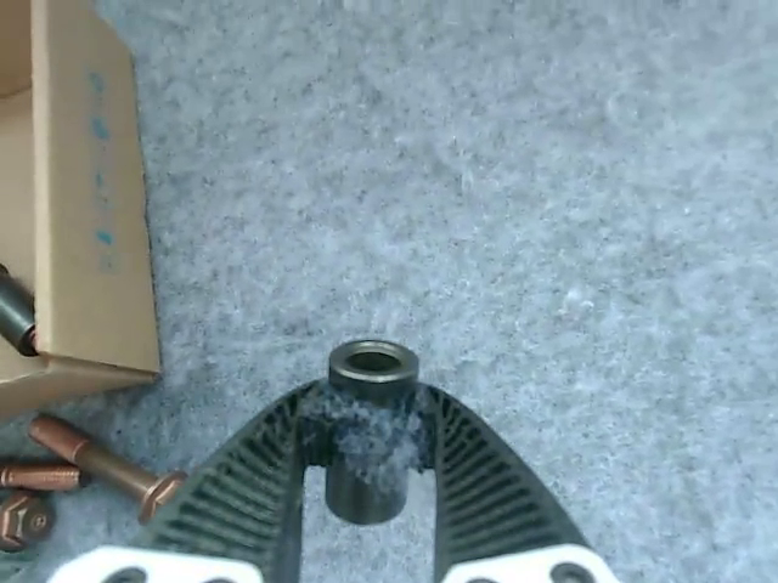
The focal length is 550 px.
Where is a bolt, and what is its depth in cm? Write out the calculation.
Position in the image: (26, 515)
Opposite edges: (27, 492), (27, 545)
Apparent size = 545 - 492 = 53 px
Real size ≈ 1.8 cm
Distance from the camera = focal length · real size / apparent size = 550 · 1.8 / 53 = 18.7 cm
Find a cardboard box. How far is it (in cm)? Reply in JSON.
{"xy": [74, 237], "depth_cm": 17.7}
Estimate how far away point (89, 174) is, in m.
0.193
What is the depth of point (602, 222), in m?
0.186
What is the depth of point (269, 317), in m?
0.204
